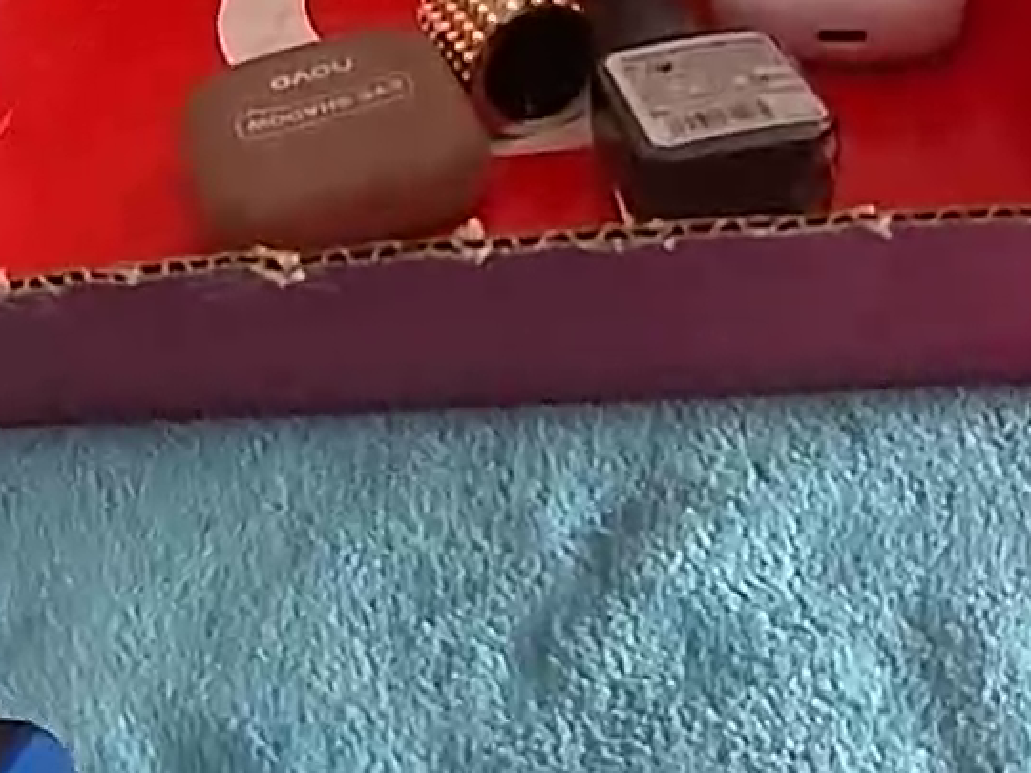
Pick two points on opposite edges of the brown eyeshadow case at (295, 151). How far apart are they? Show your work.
Real span ≈ 4.8 cm
Edges: (187, 171), (478, 118)
Span in the image = √((478 - 187)² + (171 - 118)²) = 296 px
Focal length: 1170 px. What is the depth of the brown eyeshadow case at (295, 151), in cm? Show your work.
Depth = focal length · real span / span in the image = 1170 · 4.8 / 296 = 19.0 cm
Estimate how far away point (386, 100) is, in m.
0.185
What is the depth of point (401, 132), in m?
0.180
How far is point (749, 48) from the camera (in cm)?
18.6
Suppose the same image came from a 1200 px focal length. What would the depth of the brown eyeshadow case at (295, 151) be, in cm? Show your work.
Depth = focal length · real span / span in the image = 1200 · 4.8 / 296 = 19.5 cm
